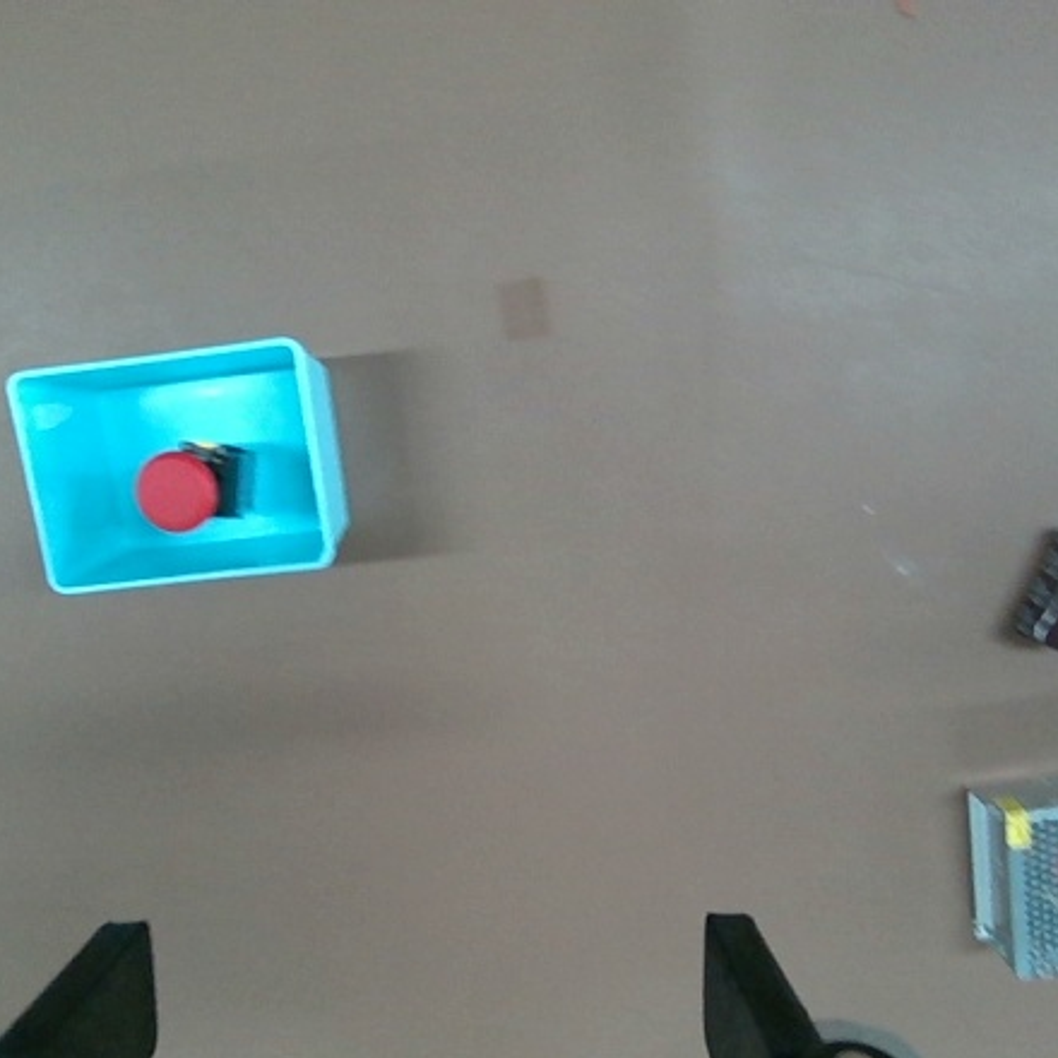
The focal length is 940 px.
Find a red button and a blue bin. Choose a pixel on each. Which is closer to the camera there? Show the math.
Red button: at (179, 486), depth ≈ 43.6 cm
Blue bin: at (92, 421), depth ≈ 50.3 cm
Comparison: 43.6 < 50.3
Closer: red button
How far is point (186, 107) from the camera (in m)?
0.475
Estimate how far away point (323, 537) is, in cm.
49.2
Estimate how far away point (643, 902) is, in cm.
55.5
